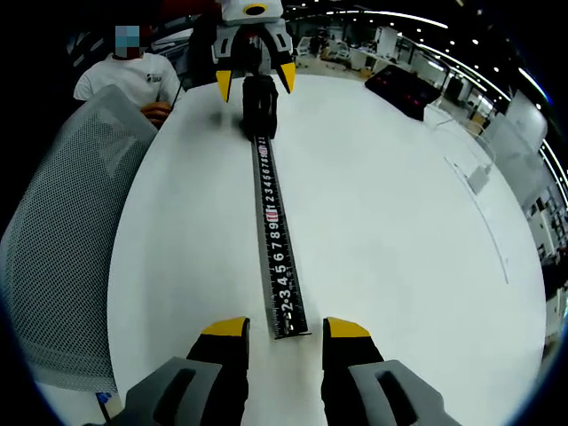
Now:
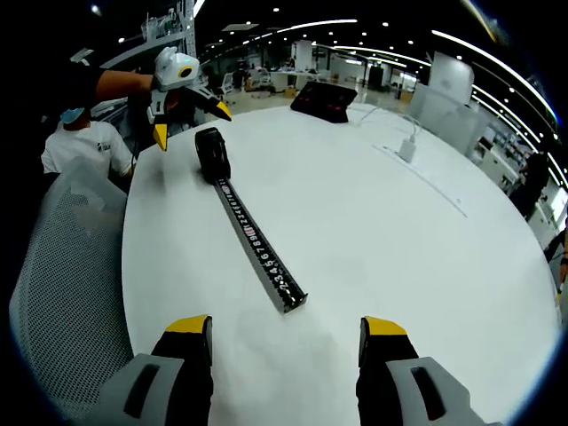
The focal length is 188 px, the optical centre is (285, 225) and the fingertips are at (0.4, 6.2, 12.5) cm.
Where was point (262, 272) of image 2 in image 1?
[267, 278]
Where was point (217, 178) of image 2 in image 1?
[257, 135]
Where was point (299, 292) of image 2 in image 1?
[303, 323]
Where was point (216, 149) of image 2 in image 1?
[264, 100]
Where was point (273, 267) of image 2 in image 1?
[284, 276]
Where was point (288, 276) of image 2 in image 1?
[298, 296]
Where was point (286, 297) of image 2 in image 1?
[283, 323]
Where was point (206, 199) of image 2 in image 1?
[238, 156]
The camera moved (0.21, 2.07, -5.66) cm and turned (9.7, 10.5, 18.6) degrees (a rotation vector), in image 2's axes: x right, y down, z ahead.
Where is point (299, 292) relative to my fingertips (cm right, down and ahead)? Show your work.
In image 1: (303, 323)
Lens distortion: small
Without the rotation = (303, 323) rotated by (-9.7, -10.5, -18.6) degrees = (308, 358)
Parallax in y = 358 - 292 = 66 px
Pixels from centre = 358 - 225 = 133 px
Depth = (focal length * move down - pixels from centre * move ahead) / parallax = (188 * 2.07 - 133 * (-5.66)) / 66 = (389.16 - (-752.78)) / 66 = 1141.94 / 66 = 17.3 cm
Right of the camera ≈ 1.4 cm
Down from the camera ≈ 6.4 cm
Offset = (right, down, depth) - fingertips = (1.4, 6.4, 17.3) - (0.4, 6.2, 12.5) = (1.0, 0.2, 4.8) cm
Between the fingers? no
